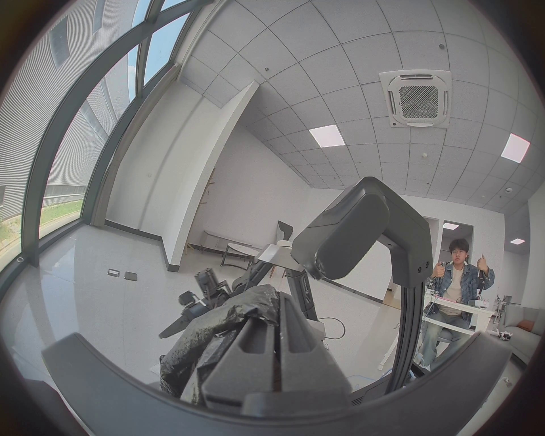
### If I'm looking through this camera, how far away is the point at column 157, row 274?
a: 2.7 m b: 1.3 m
b

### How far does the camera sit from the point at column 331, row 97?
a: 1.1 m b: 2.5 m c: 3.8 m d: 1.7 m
d

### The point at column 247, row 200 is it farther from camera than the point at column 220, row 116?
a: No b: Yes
b

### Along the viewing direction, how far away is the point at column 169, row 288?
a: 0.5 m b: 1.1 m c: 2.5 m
b

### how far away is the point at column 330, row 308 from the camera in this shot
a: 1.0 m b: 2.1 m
b

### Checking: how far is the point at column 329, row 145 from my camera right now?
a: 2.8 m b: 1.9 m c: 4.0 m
a

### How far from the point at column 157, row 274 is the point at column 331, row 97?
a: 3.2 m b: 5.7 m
a

